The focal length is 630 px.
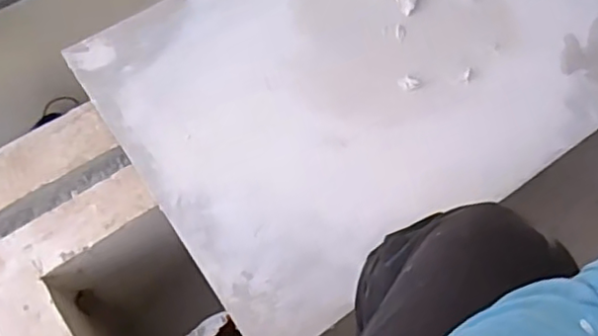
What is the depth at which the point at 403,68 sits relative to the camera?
2.332ft

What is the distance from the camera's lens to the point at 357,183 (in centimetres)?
66.3

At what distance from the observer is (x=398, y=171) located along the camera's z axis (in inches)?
26.21

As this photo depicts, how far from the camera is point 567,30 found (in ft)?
2.370

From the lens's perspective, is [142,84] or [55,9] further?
[55,9]

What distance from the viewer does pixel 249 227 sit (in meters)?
0.641

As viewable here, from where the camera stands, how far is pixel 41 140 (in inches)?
27.37

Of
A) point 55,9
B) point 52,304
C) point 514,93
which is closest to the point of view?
point 52,304

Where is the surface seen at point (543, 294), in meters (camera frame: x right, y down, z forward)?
(0.131, 0.068, 0.331)

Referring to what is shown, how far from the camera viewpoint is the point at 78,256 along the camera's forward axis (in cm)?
65.1

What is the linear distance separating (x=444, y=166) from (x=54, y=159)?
0.411m

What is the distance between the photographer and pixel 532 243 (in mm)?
386

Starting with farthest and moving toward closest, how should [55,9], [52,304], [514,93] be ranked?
[55,9], [514,93], [52,304]

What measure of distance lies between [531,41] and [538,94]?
0.223ft

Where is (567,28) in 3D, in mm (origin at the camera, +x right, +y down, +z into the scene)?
(320, -167, 724)

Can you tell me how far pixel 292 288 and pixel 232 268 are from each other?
61 millimetres

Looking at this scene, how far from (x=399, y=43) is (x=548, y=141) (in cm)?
20.0

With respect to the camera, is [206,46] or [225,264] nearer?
[225,264]

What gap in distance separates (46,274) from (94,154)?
12.9cm

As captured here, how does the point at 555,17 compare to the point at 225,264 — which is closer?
the point at 225,264

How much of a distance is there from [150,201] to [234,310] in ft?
0.472

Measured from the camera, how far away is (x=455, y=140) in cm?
67.8

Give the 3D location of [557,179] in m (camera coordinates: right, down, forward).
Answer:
(0.397, 0.018, 0.939)
